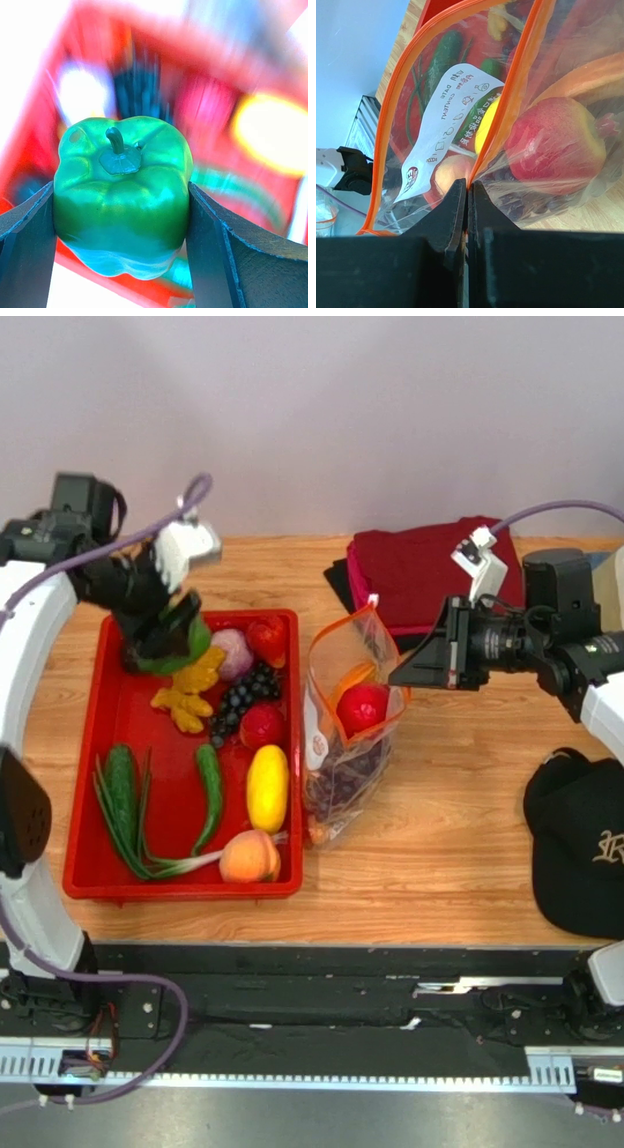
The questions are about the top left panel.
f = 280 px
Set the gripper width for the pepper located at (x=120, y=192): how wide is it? approx. 5.9 cm
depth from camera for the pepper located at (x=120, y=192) approx. 11.4 cm
